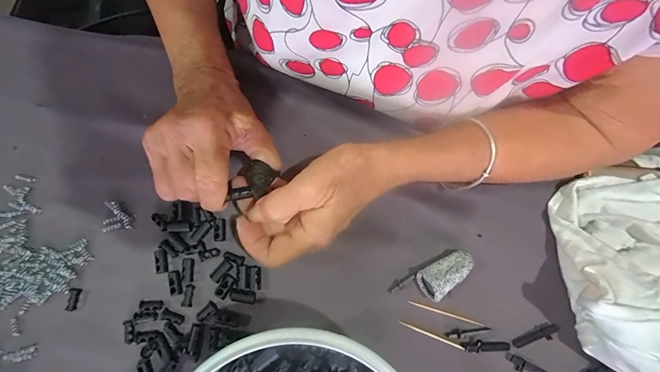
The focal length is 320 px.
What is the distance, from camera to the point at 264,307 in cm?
26.0

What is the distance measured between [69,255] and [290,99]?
0.739 feet

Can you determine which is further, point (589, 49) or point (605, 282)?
point (605, 282)

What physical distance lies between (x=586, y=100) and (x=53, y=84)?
0.458 meters

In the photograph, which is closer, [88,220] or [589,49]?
[589,49]

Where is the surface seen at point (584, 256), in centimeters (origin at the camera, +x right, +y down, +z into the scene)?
(19.7, 5.4, 25.5)

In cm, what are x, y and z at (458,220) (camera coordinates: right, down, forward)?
(11.0, 3.0, 28.0)

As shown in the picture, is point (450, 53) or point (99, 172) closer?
point (450, 53)

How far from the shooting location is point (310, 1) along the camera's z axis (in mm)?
207

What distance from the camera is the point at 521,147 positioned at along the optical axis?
9.63 inches

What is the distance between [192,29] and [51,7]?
1.269ft

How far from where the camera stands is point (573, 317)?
10.21 inches

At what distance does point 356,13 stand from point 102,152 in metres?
0.263

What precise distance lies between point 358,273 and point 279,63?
18.6 centimetres

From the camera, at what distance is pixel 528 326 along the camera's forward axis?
0.866 ft

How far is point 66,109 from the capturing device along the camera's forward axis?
1.015 feet

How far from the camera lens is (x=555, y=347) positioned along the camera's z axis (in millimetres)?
259

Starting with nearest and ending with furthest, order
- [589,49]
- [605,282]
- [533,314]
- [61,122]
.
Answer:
[589,49], [605,282], [533,314], [61,122]

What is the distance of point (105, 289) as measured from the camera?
0.841ft

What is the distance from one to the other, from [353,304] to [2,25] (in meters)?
0.412

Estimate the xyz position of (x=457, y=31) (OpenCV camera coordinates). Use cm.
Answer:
(7.5, -9.0, 19.3)

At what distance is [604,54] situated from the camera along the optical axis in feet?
0.646

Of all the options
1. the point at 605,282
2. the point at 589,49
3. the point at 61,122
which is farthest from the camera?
the point at 61,122
